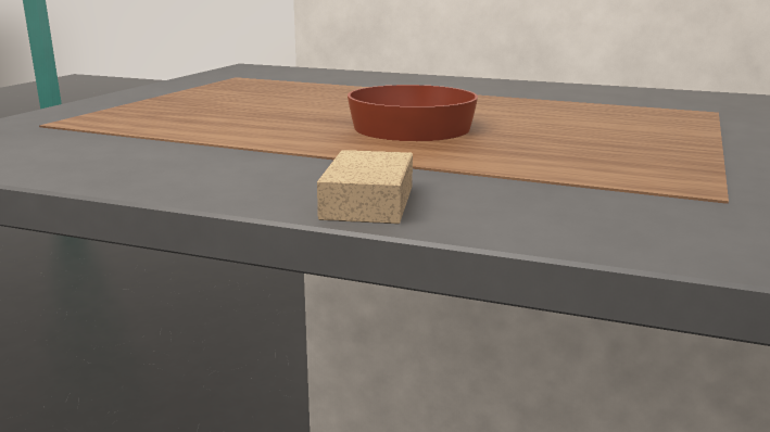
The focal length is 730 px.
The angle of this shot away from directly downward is 71 degrees.
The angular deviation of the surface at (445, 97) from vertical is 10 degrees.
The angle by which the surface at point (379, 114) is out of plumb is 10 degrees.
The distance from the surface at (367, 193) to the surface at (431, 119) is 191 mm.
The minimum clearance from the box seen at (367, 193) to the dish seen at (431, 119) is 114 mm.
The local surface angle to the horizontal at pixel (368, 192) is 90 degrees.
